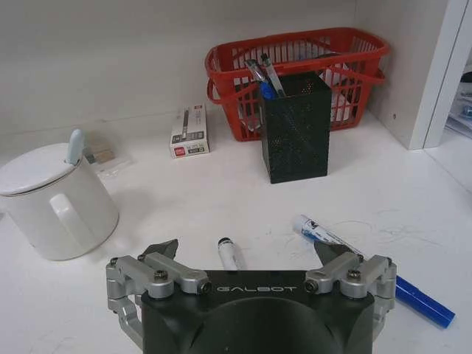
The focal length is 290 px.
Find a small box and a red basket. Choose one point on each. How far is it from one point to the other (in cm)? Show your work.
Small box: pixel (189, 138), depth ≈ 43.9 cm
Red basket: pixel (349, 71), depth ≈ 36.1 cm
Difference in the image plane ≈ 22.6 cm
Depth difference = 43.9 - 36.1 = 7.8 cm
Distance = √(difference in the image plane² + depth difference²) = √(22.6² + 7.8²) = 23.9 cm
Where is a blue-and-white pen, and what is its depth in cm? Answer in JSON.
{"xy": [408, 294], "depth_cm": 21.4}
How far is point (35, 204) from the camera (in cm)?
25.9
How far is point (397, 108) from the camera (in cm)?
38.9
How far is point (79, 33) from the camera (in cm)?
49.6
